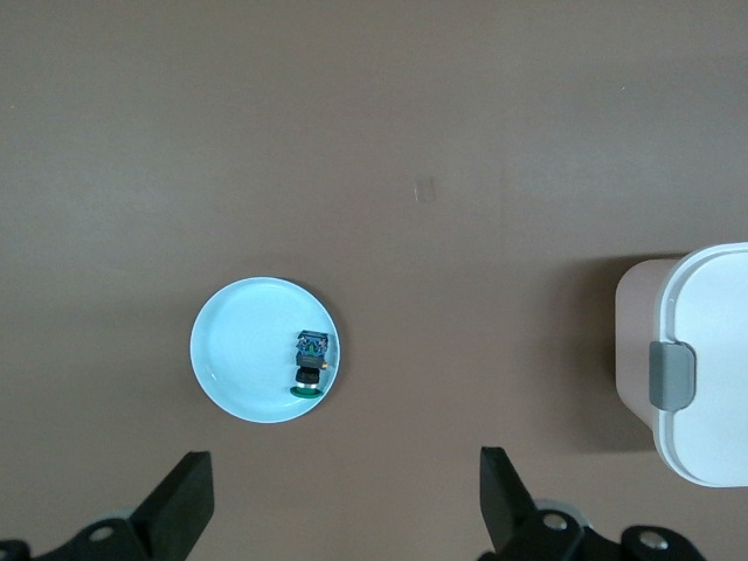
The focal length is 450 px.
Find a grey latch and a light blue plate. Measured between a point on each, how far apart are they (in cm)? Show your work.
Grey latch: pixel (671, 359), depth ≈ 41.4 cm
Light blue plate: pixel (248, 327), depth ≈ 57.1 cm
Gap across the image ≈ 43.4 cm
Depth gap = 57.1 - 41.4 = 15.7 cm
Distance = √(gap across the image² + depth gap²) = √(43.4² + 15.7²) = 46.2 cm
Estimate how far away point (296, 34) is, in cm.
53.0
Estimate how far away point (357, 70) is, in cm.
53.4
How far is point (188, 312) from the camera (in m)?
0.571
